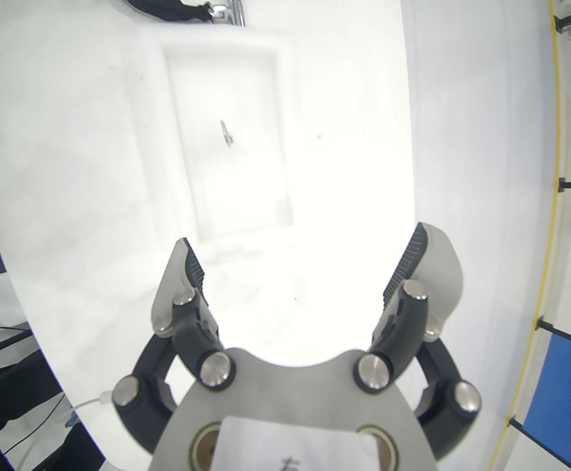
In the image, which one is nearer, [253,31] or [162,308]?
[162,308]

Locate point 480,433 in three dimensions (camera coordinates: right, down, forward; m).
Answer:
(2.120, 2.262, 2.018)

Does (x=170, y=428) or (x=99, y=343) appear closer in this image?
(x=170, y=428)

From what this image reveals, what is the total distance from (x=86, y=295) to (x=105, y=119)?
208 millimetres

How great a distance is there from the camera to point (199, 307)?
83 mm

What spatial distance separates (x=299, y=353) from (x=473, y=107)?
174.0cm

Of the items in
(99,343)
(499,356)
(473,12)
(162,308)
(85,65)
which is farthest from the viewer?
(499,356)

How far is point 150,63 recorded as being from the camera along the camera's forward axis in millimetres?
236

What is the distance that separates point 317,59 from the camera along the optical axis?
29.8cm

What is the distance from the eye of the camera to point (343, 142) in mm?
330

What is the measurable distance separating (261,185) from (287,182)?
0.123 ft

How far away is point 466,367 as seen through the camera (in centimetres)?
168.7

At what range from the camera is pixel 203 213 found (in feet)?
0.90

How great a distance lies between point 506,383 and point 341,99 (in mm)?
3343

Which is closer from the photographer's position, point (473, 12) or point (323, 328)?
point (323, 328)

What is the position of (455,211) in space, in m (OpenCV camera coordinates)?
(1.100, -0.091, 1.350)

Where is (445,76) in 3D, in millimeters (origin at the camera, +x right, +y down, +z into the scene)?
(914, -850, 1159)

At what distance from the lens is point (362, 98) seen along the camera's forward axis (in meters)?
0.33

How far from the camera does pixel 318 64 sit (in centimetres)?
30.0

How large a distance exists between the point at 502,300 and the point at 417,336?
2.47 metres

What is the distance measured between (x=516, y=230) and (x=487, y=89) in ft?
3.60

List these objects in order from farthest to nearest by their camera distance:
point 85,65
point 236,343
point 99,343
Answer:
point 236,343 > point 99,343 > point 85,65

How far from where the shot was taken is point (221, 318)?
0.31 m
